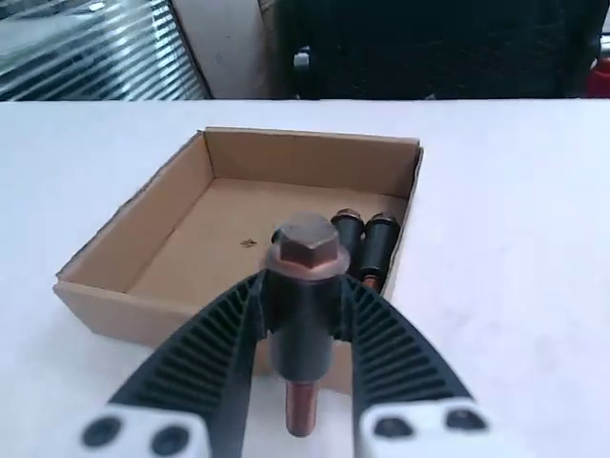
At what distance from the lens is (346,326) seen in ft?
0.383

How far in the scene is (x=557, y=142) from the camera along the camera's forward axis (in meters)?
0.339

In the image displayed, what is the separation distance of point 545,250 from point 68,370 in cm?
27.1

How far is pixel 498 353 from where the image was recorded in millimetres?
201

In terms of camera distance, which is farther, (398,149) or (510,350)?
(398,149)

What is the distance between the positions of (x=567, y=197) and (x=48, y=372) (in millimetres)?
327

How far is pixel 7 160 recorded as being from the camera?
0.469 metres

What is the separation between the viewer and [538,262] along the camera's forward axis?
0.242m

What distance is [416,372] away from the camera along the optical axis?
0.292 ft

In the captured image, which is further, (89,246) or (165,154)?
(165,154)

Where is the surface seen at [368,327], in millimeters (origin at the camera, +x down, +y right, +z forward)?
(24, 13, 104)

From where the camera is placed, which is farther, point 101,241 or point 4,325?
point 4,325

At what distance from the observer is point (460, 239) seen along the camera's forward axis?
266 millimetres

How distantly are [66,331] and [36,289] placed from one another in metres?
0.055

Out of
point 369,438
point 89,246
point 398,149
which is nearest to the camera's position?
point 369,438

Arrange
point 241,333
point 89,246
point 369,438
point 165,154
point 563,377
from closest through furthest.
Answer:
point 369,438, point 241,333, point 563,377, point 89,246, point 165,154

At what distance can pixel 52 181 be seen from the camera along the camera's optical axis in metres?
0.412

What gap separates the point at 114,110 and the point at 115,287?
0.399 metres

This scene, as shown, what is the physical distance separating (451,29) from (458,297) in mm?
532

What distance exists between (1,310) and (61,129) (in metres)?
0.326

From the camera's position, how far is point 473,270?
244mm

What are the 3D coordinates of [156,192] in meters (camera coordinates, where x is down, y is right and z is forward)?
(-0.023, -0.097, 0.264)

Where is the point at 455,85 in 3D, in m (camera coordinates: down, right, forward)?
(-0.227, 0.221, 0.682)
